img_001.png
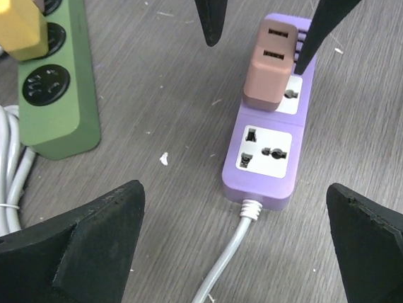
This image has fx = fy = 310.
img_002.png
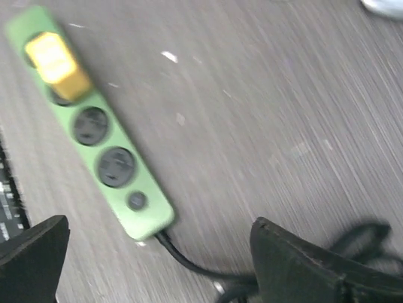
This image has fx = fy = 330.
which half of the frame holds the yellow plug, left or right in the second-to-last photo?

Left.

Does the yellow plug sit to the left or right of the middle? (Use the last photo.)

Left.

